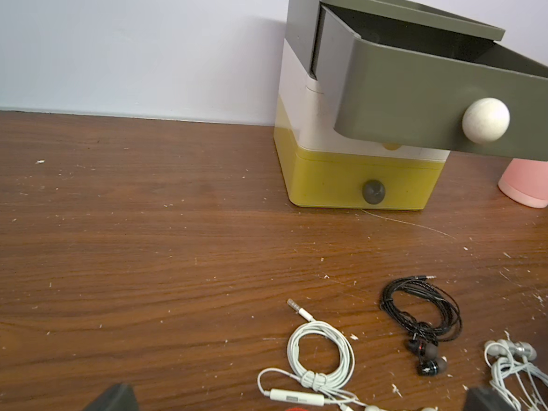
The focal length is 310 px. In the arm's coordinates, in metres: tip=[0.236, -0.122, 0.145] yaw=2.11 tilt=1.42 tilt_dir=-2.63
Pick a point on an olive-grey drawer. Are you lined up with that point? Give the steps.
Olive-grey drawer: pixel (406, 104)
Spot straight below the gripper: below the picture
Offset right in the picture ~ 0.063 m
Offset up in the picture ~ 0.171 m
Picture right, in the arm's axes = (cos(yaw), sin(yaw)) = (cos(2.11), sin(2.11)) = (-0.513, 0.858)
Picture up, in the arm's axes = (-sin(yaw), cos(yaw)) = (-0.858, -0.513)
Move = offset right * picture right + offset up * picture up = 0.063 * (-0.513, 0.858) + 0.171 * (-0.858, -0.513) = (-0.179, -0.034) m
New position = tip + move = (0.236, -0.122) + (-0.179, -0.034) = (0.057, -0.156) m
Length of the move = sqrt((-0.179)**2 + (-0.034)**2) = 0.182 m
Lined up (within 0.02 m)? 0.182 >= 0.02, so no
